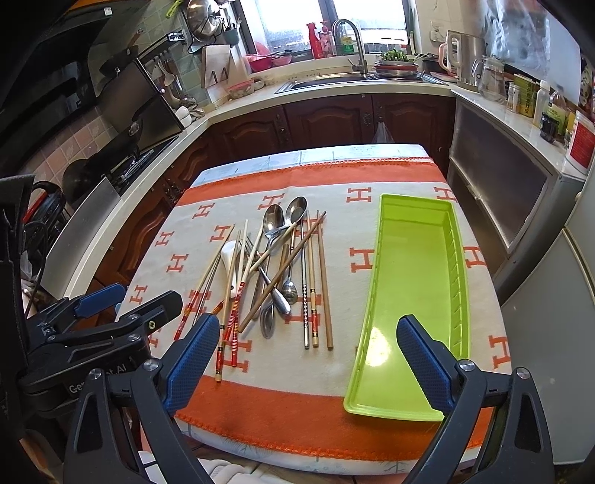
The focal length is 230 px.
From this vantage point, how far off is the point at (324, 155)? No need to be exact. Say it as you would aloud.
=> twenty-one inches
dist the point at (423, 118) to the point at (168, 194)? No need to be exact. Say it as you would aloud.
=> forty-two inches
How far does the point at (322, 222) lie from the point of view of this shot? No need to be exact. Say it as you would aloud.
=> fifteen inches
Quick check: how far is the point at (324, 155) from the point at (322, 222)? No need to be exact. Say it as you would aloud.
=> ten inches
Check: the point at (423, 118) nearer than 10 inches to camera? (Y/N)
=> N
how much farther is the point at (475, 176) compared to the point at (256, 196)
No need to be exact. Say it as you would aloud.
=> seven inches
